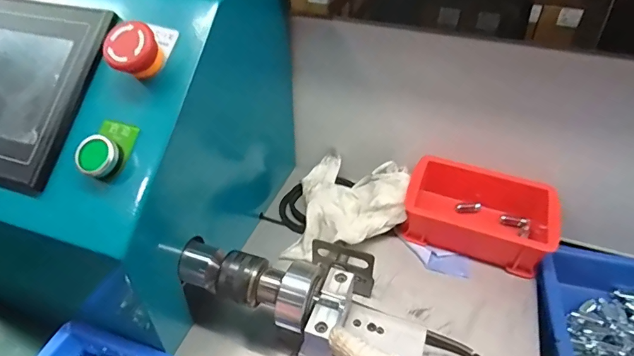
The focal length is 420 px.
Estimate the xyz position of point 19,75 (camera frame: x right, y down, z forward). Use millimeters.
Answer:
(-234, -81, 330)

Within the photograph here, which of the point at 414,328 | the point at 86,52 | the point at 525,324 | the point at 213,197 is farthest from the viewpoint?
the point at 213,197

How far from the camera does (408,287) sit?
425mm

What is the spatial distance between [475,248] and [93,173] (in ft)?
1.195

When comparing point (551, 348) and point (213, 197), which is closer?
point (551, 348)

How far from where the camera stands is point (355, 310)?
0.366 meters

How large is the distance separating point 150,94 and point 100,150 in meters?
0.056

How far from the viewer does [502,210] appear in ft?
1.588

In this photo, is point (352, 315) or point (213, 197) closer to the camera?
point (352, 315)

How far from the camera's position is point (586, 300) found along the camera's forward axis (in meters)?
0.428

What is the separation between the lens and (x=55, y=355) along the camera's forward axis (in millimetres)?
359

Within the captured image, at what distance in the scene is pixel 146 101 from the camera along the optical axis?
311 millimetres

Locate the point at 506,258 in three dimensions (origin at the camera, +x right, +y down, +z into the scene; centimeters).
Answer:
(19.4, 8.3, 43.1)

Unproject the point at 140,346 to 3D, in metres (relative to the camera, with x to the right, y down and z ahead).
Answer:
(-0.159, 0.153, 0.379)

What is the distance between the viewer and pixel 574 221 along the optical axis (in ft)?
2.158

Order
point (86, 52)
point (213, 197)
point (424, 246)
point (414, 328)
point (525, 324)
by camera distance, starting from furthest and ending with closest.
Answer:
point (213, 197) > point (424, 246) > point (525, 324) > point (414, 328) > point (86, 52)

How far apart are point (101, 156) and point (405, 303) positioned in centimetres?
29.8

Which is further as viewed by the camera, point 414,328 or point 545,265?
point 545,265

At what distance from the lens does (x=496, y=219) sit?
48.8 cm

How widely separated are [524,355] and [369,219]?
190mm

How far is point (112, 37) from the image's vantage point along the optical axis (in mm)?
295

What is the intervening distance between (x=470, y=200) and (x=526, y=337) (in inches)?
6.43

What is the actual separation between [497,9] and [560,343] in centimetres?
175.1
